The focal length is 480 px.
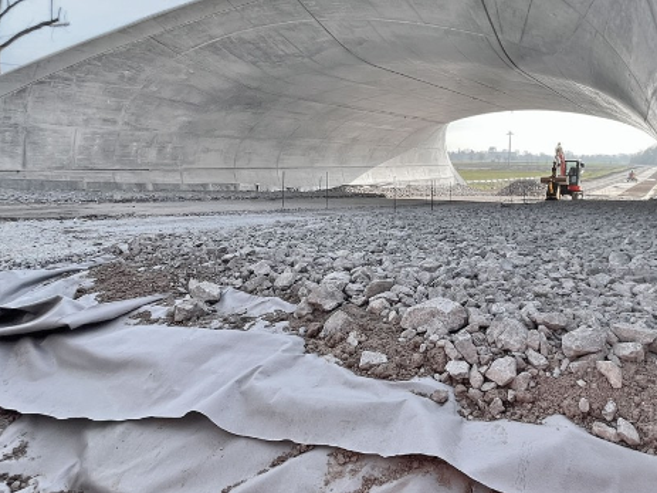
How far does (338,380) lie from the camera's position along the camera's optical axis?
2.47 metres

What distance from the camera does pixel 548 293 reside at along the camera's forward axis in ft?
10.2

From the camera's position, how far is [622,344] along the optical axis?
2308 mm

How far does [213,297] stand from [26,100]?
12.7 m

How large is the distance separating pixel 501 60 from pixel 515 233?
19.3ft

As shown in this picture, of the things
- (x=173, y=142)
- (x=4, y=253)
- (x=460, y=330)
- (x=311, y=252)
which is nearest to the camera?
(x=460, y=330)

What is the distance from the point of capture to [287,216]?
9.23 m

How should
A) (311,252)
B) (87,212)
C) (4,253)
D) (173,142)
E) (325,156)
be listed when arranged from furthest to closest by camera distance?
(325,156) > (173,142) > (87,212) > (4,253) > (311,252)

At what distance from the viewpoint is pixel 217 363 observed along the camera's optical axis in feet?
9.24

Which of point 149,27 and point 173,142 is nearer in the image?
point 149,27

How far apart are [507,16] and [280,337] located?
23.1 ft

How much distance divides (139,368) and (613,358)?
2471mm

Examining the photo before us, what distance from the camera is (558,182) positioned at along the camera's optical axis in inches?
646

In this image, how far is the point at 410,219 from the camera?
772 cm

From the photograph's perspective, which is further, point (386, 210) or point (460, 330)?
point (386, 210)

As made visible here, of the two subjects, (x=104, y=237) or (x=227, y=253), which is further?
(x=104, y=237)

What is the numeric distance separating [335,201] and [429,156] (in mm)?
11857

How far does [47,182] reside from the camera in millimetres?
14048

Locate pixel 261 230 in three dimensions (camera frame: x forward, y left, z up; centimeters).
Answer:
(658, 79, 25)

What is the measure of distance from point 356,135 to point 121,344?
1747 cm

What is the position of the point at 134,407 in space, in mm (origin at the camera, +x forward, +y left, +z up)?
(2737, 903, -752)

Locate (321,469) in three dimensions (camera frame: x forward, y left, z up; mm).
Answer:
(2077, -4, -851)

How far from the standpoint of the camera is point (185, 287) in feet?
13.5
